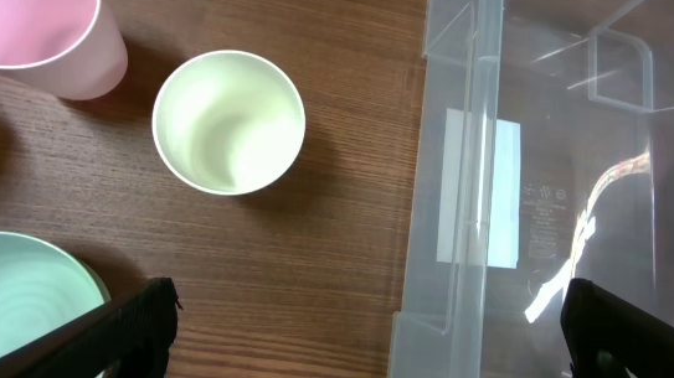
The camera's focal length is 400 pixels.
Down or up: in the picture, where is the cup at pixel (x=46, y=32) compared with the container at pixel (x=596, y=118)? Up
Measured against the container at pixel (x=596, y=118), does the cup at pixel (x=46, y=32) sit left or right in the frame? Left
